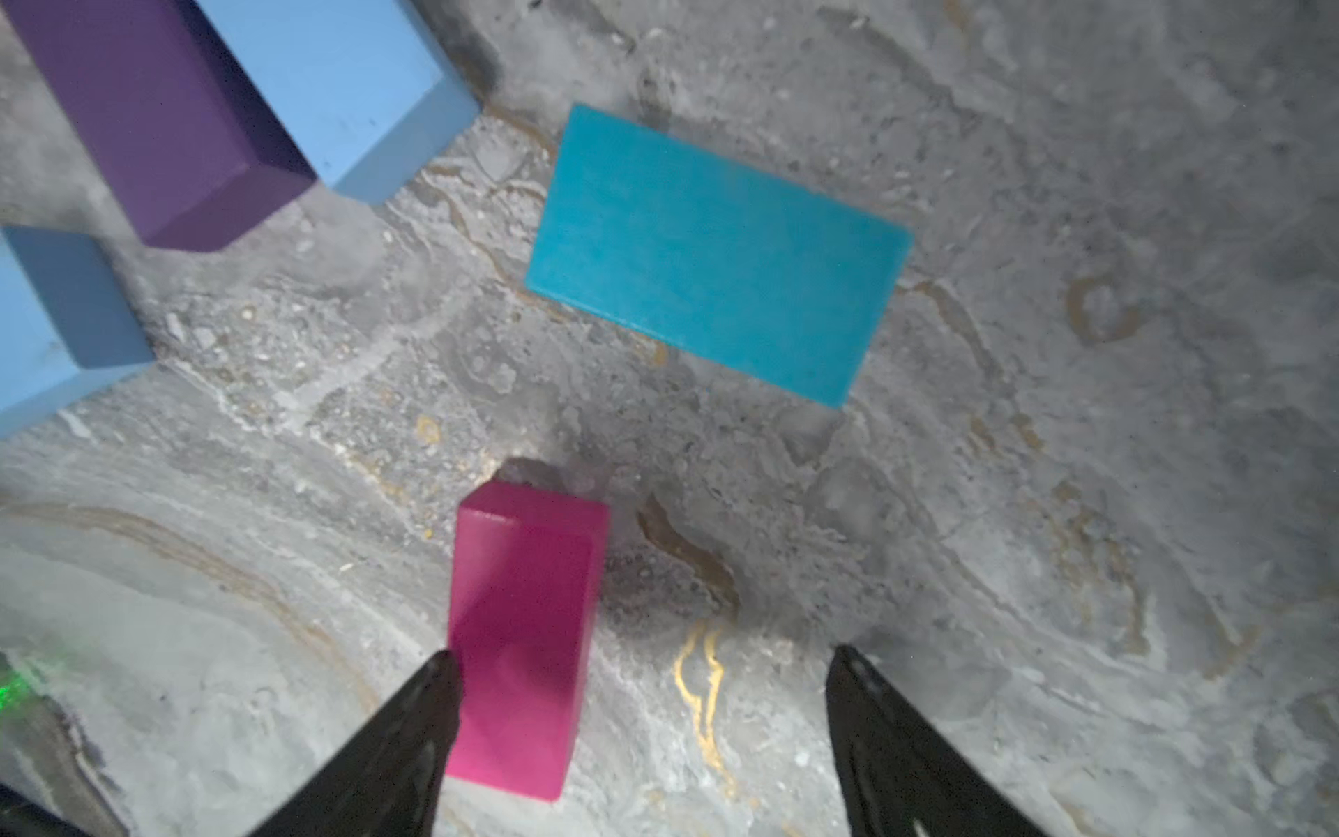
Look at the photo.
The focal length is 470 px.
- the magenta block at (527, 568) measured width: 27 mm
